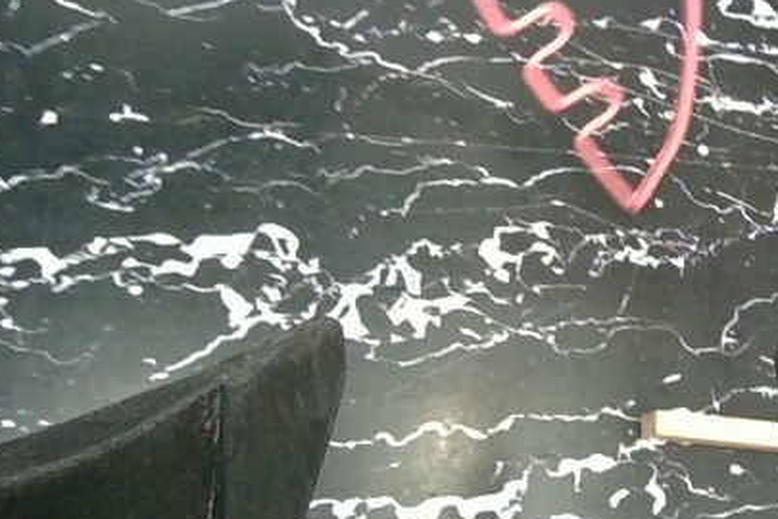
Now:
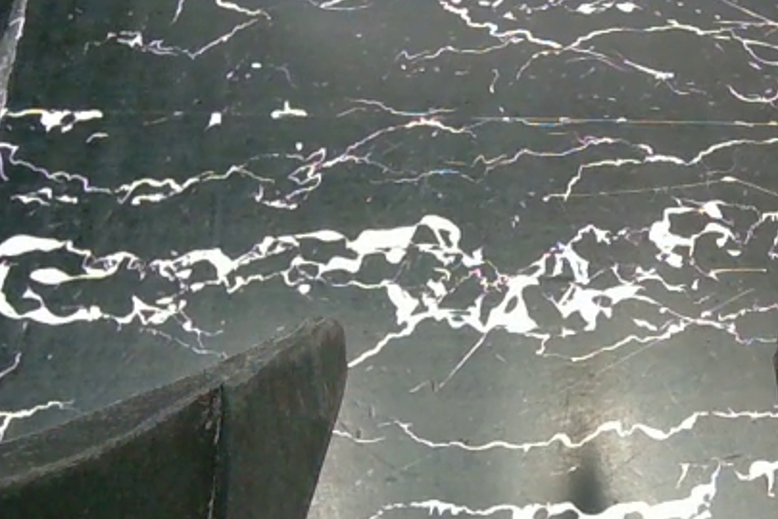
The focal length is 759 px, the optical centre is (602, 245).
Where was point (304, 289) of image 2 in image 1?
[136, 290]
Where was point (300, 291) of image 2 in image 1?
[131, 292]
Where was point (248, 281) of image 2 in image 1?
[77, 281]
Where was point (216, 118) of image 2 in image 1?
[49, 117]
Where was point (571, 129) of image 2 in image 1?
[412, 149]
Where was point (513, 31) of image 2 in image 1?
[362, 53]
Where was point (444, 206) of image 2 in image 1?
[284, 216]
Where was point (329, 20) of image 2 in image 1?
[177, 28]
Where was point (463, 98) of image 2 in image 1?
[309, 114]
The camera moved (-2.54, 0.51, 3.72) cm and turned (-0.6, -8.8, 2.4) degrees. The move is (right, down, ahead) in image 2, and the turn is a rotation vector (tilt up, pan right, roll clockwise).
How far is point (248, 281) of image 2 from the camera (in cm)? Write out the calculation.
In image 1: (77, 281)
Lens distortion: too large to triangulate
Depth ≈ 34.3 cm
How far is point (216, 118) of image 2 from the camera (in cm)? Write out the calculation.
In image 1: (49, 117)
Lens distortion: too large to triangulate
Depth ≈ 36.6 cm
